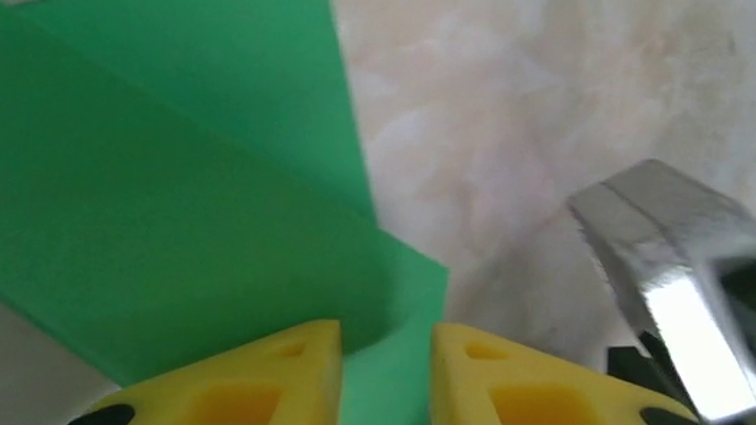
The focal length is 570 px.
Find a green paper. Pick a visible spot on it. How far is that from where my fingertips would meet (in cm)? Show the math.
Where the fingertips would meet: pixel (388, 348), depth: about 9.4 cm
Green paper: pixel (147, 238), depth: about 8.0 cm
Ahead = object depth - fingertip depth = 8.0 - 9.4 = -1.4 cm
Right of the fingertips: about -3.4 cm
Down from the fingertips: about -2.1 cm
Distance = sqrt(ahead^2 + right^2 + down^2) = sqrt((-1.4)^2 + (-3.4)^2 + (-2.1)^2) = 4.2 cm
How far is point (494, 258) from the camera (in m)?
0.151
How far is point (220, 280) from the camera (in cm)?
8.6
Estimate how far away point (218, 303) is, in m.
0.086
